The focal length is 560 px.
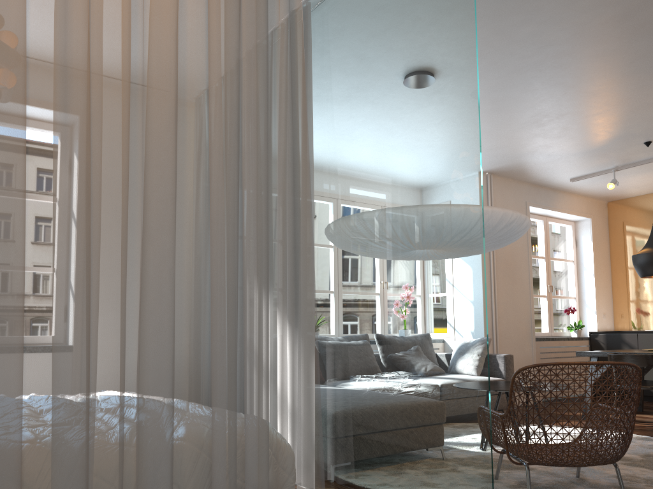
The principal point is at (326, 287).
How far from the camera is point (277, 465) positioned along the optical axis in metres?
1.64

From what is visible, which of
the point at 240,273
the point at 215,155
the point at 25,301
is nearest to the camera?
the point at 25,301

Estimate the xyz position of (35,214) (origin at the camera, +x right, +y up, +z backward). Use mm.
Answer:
(-677, 169, -1312)

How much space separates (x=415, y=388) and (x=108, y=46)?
178 cm

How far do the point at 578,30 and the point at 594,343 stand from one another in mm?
5124

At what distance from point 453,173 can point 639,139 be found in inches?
169

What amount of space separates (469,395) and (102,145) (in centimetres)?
162

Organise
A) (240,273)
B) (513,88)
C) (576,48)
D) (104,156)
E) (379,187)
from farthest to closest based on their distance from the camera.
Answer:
1. (513,88)
2. (576,48)
3. (379,187)
4. (240,273)
5. (104,156)

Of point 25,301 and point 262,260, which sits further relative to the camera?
point 262,260

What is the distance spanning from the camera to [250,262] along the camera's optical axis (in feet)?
5.25

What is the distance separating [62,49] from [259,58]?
547 mm

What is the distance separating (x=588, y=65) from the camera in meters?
4.08

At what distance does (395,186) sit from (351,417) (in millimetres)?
1175

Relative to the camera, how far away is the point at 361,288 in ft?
9.36

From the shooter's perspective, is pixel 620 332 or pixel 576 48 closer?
pixel 576 48

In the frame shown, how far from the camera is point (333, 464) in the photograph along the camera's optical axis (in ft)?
9.79

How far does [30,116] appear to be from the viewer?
1326mm

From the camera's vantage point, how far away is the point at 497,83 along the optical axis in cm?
434

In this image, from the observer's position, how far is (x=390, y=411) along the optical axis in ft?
8.64

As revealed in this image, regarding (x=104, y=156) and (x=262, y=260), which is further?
(x=262, y=260)

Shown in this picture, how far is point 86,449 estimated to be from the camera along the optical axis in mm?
1305

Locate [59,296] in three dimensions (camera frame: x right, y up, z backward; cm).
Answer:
(-62, -2, -131)

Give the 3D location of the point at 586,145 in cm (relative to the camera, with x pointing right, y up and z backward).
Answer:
(267, 146, -580)
